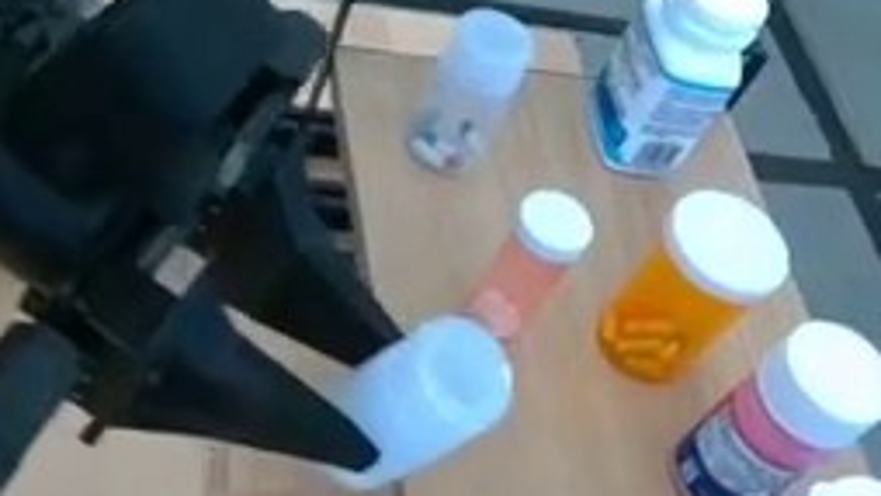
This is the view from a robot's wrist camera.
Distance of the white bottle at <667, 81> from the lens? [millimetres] 448 mm.
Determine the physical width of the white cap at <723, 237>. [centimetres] My estimate is 4.5 cm.
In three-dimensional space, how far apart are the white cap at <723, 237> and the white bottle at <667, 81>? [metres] ~0.091 m
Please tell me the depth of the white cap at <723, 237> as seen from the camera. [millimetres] I'd estimate 391 mm.
